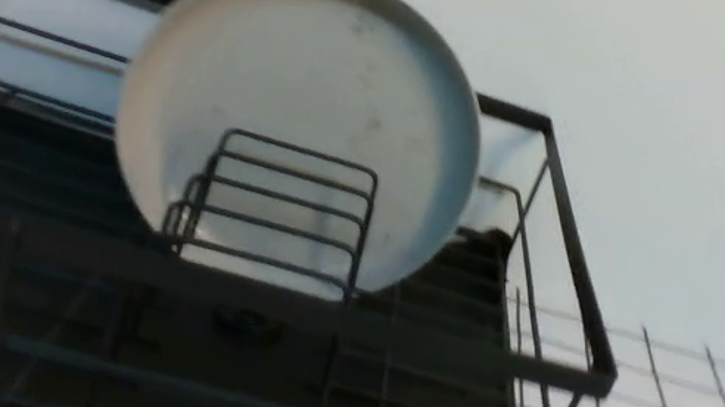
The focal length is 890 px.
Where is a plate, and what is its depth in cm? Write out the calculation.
Position in the image: (305, 58)
Endpoints: (124, 78), (475, 175)
Apparent size = √((475 − 124)² + (175 − 78)²) = 364 px
Actual size ≈ 17.1 cm
Distance from the camera = focal length × actual size / apparent size = 890 × 17.1 / 364 = 41.8 cm
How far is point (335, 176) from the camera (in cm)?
44.3
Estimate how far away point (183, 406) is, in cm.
35.1
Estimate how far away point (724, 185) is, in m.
0.510
